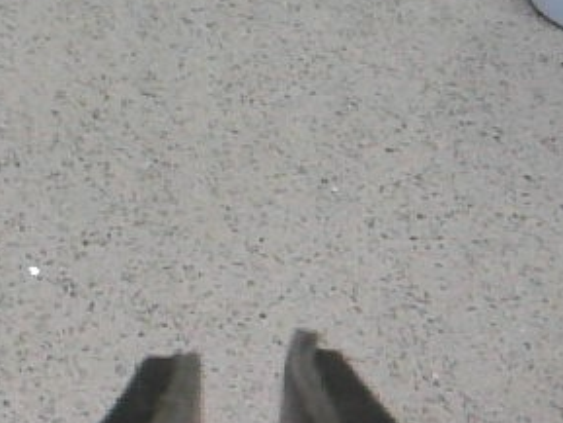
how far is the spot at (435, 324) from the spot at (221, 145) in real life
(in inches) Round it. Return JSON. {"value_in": 4}
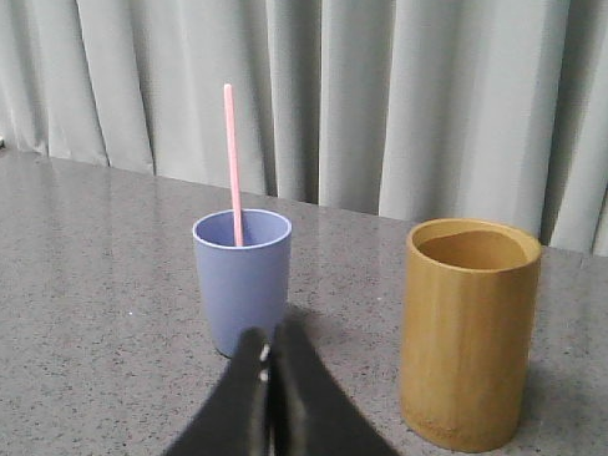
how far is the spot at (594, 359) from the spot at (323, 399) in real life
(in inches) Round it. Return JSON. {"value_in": 19}
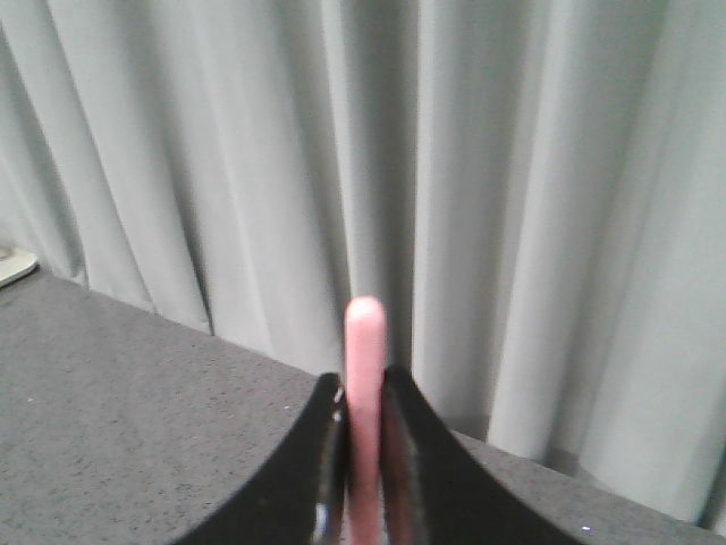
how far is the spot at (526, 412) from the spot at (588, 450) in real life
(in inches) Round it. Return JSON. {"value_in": 3}
